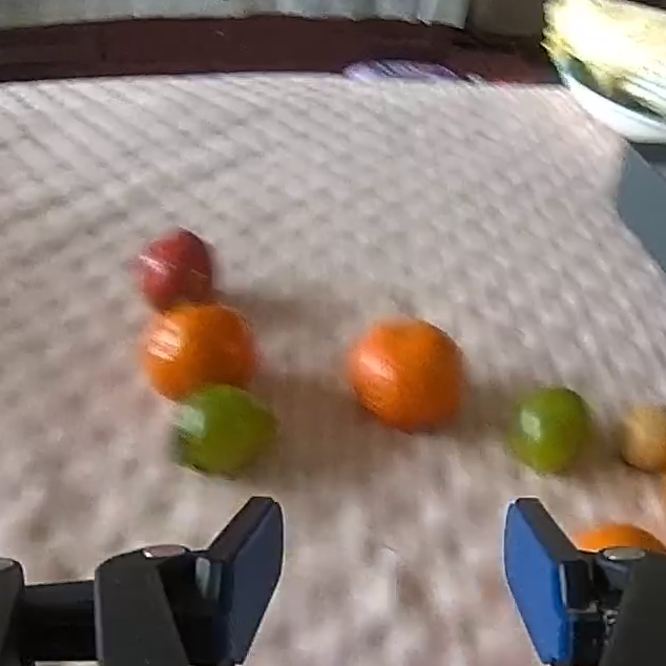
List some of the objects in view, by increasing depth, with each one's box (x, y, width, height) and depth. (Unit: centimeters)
1. green fruit: [174, 384, 102, 92]; 23.5 cm
2. green fruit: [508, 388, 84, 87]; 24.8 cm
3. orange fruit: [142, 304, 115, 97]; 24.9 cm
4. orange fruit: [348, 318, 117, 114]; 25.6 cm
5. red fruit: [136, 230, 77, 81]; 29.5 cm

